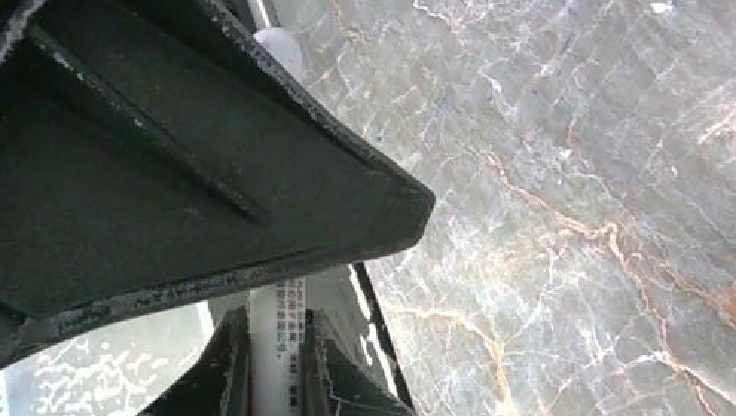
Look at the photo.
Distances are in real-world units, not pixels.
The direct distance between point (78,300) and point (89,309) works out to 0.3 cm.
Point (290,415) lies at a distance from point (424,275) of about 18.6 cm.
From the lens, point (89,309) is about 8.8 cm away.
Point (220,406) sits 8.5 cm from the camera.
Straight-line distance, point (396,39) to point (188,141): 23.0 cm.
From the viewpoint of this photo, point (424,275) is 29.8 cm away.
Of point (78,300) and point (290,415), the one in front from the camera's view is point (78,300).
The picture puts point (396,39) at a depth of 31.9 cm.
